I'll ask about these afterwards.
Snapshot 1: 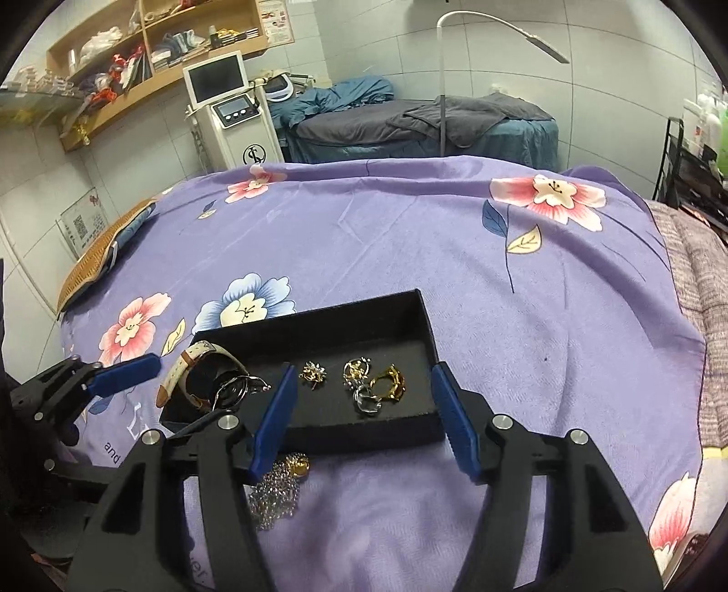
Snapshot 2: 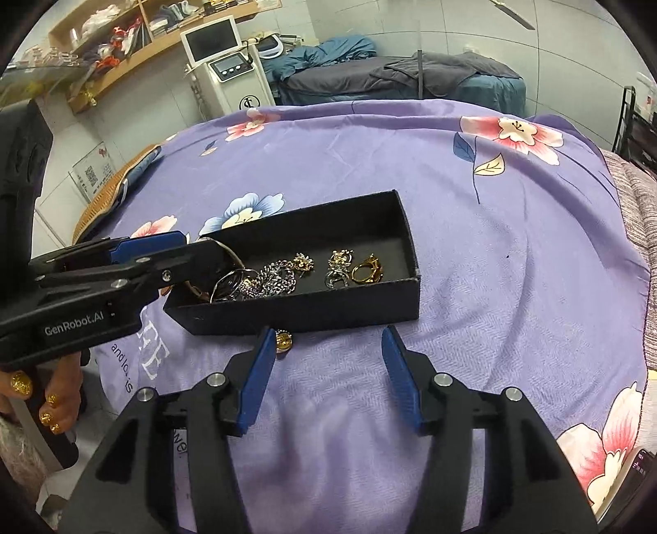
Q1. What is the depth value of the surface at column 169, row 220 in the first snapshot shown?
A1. 0.591 m

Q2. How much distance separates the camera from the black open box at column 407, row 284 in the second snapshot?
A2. 0.131 m

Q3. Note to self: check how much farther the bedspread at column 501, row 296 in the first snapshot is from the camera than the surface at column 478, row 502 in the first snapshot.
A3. 0.106 m

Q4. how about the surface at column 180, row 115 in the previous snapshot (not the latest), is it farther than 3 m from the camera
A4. No

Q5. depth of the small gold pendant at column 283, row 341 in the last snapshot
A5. 0.169 m

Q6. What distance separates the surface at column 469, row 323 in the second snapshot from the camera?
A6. 0.136 m

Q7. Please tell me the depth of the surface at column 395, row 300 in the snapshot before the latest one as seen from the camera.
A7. 0.195 m

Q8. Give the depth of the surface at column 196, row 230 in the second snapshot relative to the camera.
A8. 0.326 m

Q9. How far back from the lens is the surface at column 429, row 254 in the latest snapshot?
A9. 0.188 m

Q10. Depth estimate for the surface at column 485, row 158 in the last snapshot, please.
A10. 0.244 m

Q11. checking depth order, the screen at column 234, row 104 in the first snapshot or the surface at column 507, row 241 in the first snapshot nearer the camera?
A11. The surface at column 507, row 241 in the first snapshot

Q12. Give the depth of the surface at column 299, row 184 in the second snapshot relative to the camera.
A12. 0.329 m

